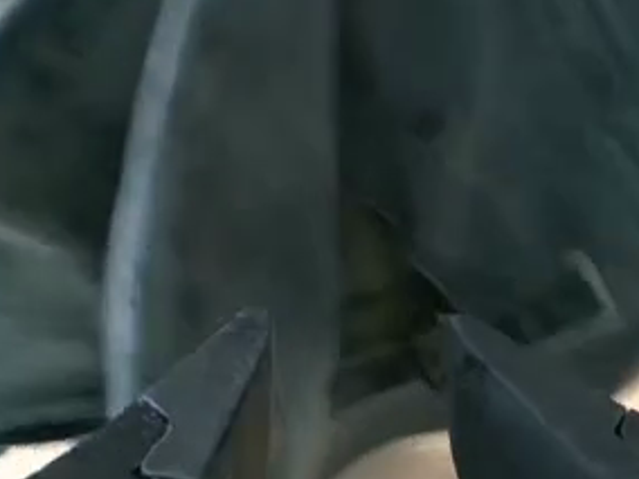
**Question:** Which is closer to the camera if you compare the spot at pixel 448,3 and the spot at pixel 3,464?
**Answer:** The spot at pixel 448,3.

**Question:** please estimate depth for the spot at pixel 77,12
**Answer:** Roughly 151 millimetres.

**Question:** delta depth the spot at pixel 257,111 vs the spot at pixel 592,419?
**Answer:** Roughly 64 millimetres.

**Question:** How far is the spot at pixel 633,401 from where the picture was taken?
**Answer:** Roughly 328 millimetres.

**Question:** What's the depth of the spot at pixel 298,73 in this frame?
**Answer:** Roughly 140 millimetres.

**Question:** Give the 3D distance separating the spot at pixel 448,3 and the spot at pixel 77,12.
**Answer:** Roughly 78 millimetres.

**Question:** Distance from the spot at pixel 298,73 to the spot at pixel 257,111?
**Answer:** Roughly 12 millimetres.

